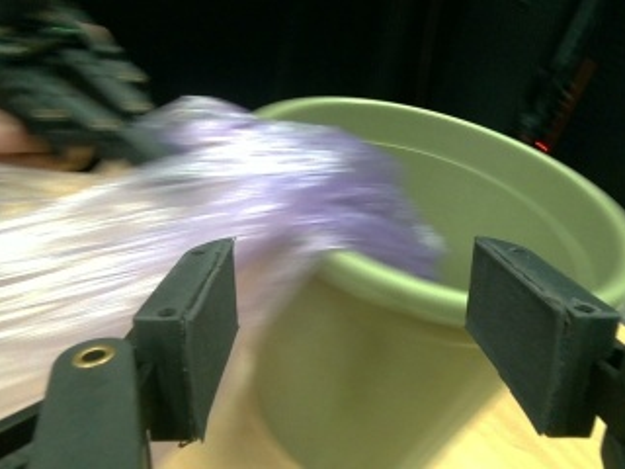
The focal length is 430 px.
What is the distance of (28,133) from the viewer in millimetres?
189

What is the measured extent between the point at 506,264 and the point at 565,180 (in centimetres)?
22.0

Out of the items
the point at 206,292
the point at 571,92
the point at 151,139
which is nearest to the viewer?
the point at 206,292

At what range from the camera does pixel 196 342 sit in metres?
0.07

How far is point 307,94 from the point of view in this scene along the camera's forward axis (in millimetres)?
1508

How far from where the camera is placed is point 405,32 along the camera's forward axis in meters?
1.46

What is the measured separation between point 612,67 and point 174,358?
2086 millimetres

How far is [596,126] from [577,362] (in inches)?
79.84

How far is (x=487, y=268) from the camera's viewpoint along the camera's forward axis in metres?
0.09

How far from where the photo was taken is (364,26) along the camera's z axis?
1446 millimetres

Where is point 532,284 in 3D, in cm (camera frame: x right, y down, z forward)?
(4.1, 0.9, 7.9)

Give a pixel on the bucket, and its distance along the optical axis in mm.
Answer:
(491, 196), 311 mm

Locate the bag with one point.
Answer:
(100,223)

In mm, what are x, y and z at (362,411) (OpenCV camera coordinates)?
(26, 92, 220)

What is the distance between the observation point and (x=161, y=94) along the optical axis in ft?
4.15

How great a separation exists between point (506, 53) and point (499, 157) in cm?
139.4

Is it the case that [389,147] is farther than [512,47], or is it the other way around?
[512,47]

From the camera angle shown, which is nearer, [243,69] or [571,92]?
[243,69]

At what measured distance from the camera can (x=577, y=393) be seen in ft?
0.23
